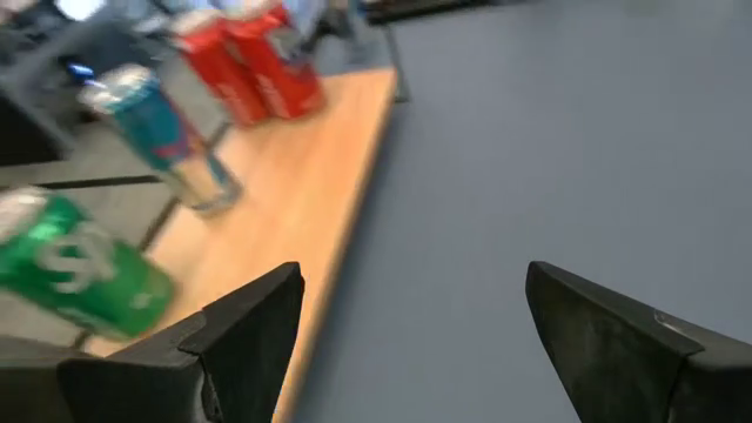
Out of the red can at pixel (264, 34) and the green can at pixel (72, 268), which is closer to the end effector? the green can
